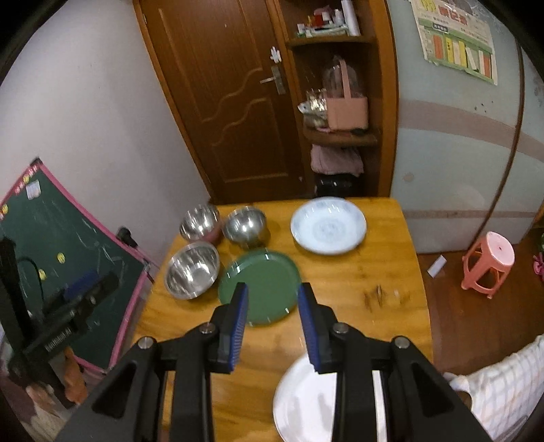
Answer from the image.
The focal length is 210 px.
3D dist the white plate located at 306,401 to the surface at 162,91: 175.3 centimetres
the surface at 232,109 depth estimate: 121.2 centimetres
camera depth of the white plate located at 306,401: 25.9 centimetres
